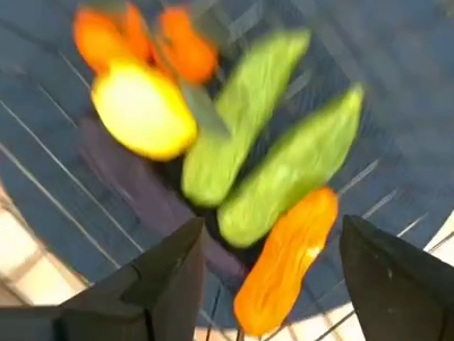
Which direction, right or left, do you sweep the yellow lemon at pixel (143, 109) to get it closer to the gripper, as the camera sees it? Right.
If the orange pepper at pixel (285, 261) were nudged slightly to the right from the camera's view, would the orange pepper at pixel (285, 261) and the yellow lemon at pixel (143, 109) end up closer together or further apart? Further apart.
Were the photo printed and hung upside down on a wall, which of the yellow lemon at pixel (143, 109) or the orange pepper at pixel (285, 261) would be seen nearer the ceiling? The orange pepper.
